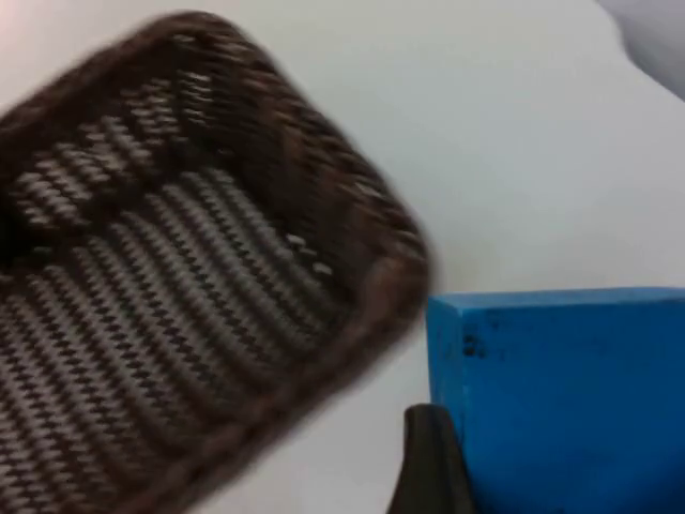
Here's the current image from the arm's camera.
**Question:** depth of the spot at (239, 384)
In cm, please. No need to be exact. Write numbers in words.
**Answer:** Forty-two centimetres.

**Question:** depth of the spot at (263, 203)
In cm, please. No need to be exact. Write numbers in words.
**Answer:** Forty-eight centimetres.

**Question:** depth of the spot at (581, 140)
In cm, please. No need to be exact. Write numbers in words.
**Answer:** Forty-nine centimetres.

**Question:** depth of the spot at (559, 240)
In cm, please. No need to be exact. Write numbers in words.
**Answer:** Forty-six centimetres.

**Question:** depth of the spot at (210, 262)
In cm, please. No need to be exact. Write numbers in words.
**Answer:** Forty-six centimetres.

